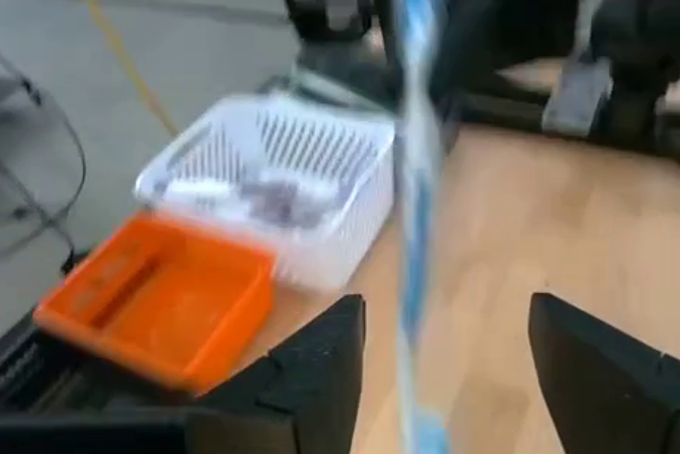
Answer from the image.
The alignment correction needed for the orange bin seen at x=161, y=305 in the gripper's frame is 218 mm to the left and 150 mm down.
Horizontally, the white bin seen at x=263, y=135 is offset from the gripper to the left.
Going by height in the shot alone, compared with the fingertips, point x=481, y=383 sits lower.
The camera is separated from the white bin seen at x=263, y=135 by 497 mm.
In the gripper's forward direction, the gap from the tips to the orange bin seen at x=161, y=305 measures 269 mm.
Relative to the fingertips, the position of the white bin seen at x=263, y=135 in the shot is higher.
